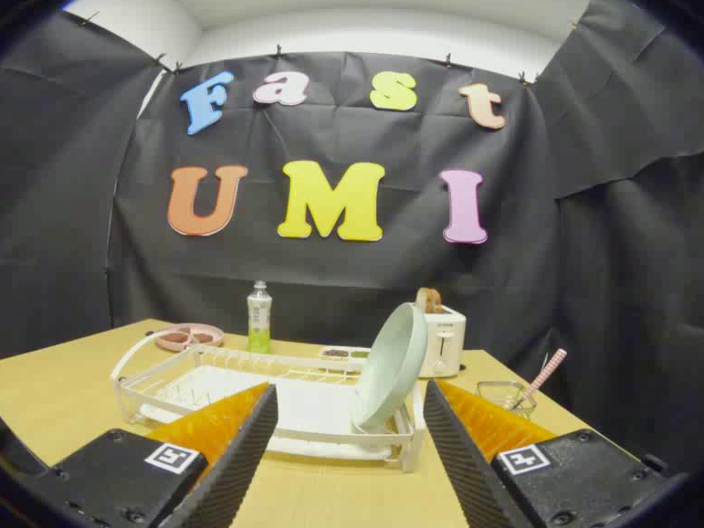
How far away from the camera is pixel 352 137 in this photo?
0.966 metres

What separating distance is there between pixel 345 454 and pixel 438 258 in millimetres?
791

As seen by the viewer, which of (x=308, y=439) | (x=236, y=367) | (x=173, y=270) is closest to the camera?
(x=308, y=439)

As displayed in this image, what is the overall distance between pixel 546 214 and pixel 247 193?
1.110m

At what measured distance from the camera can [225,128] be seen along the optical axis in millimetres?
944

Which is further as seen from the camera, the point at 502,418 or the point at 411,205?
the point at 411,205

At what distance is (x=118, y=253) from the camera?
0.901 m

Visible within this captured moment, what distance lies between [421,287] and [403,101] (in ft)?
2.714

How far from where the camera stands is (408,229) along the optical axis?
37.64 inches

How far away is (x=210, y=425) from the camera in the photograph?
91 millimetres

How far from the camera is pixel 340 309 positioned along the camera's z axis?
935 mm

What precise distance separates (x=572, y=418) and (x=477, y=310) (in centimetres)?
65.3

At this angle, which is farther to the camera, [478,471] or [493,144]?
[493,144]

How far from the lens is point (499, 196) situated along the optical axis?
96.4 centimetres

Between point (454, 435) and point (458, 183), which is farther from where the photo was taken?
point (458, 183)

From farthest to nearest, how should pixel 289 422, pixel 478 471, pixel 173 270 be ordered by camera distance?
pixel 173 270
pixel 289 422
pixel 478 471

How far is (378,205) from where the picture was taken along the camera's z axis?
957mm

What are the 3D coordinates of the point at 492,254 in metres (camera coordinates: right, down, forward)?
(0.498, -0.042, 0.962)

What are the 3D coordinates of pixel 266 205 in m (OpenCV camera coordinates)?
(-0.287, -0.224, 0.943)

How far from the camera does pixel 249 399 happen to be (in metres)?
0.123

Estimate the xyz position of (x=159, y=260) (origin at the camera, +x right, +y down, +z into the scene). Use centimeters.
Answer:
(-70.8, -1.9, 91.4)

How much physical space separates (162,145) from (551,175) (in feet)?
5.229

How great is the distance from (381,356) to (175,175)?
1029 mm
